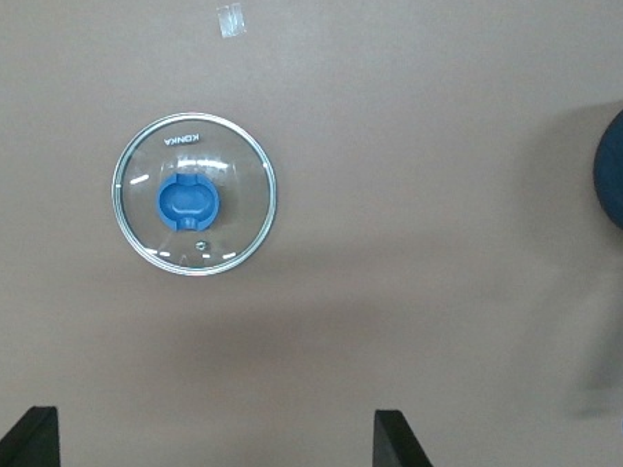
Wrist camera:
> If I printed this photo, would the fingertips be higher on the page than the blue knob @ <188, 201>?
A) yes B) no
B
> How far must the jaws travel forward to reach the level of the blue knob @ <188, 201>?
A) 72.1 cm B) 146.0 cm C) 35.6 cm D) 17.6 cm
C
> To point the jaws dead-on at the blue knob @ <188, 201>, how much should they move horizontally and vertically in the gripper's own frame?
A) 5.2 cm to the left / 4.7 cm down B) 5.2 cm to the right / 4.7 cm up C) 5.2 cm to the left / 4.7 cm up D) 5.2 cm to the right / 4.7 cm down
C
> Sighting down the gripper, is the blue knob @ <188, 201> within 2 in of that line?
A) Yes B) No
B
